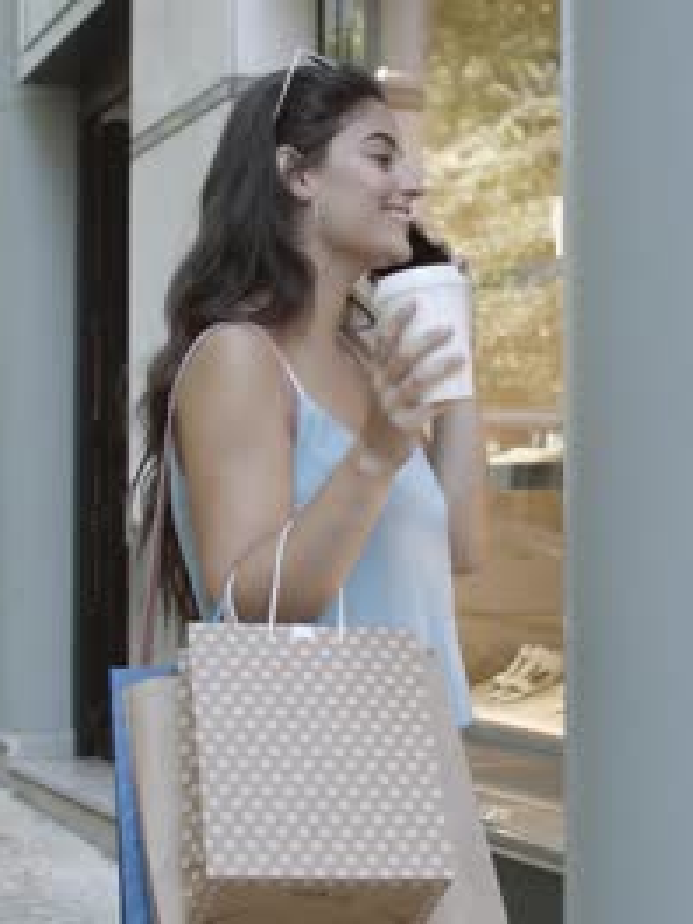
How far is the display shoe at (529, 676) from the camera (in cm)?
454.5
